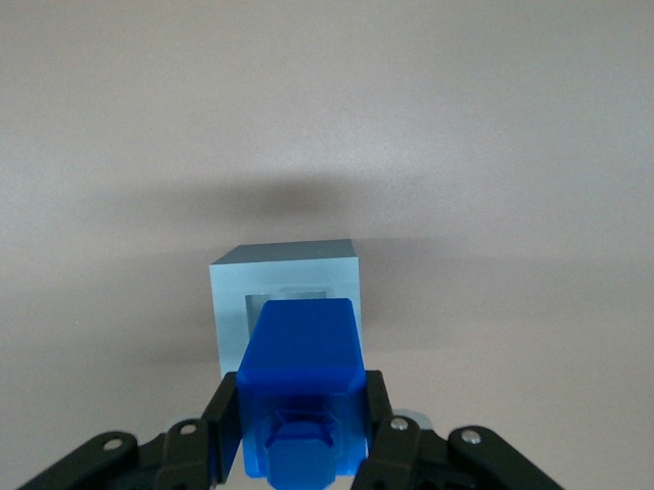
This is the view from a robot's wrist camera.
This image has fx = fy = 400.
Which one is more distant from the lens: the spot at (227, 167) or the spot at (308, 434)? spot at (227, 167)
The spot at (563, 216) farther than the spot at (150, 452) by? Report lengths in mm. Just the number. 214
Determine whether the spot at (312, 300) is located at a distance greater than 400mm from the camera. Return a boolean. False
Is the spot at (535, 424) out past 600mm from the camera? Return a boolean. False
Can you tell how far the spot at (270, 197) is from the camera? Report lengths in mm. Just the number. 312
